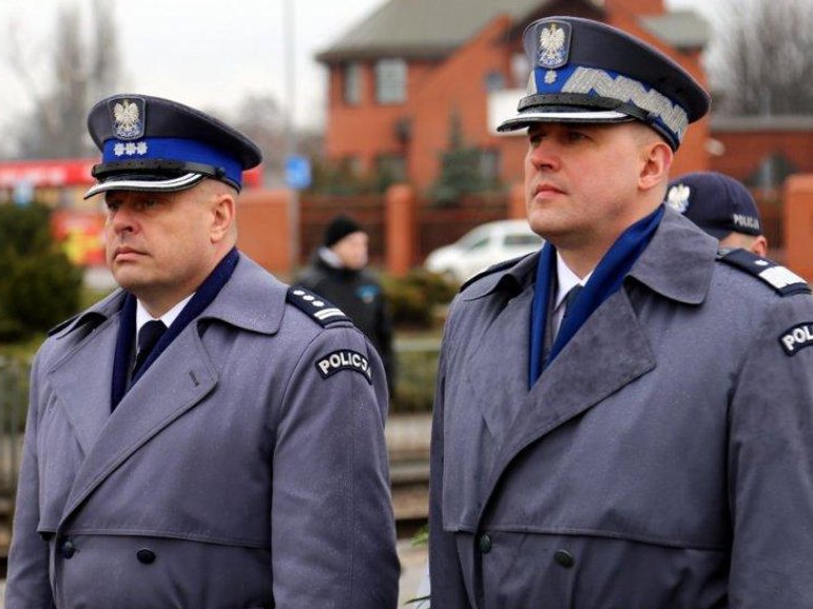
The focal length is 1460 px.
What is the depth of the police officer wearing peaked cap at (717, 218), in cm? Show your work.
Edges: (671, 181), (767, 254)
True size: about 37.4 cm
Size in the image = sqrt((767 - 671)^2 + (254 - 181)^2) = 121 px
Distance = focal length * true size / size in the image = 1460 * 37.4 / 121 = 451.3 cm
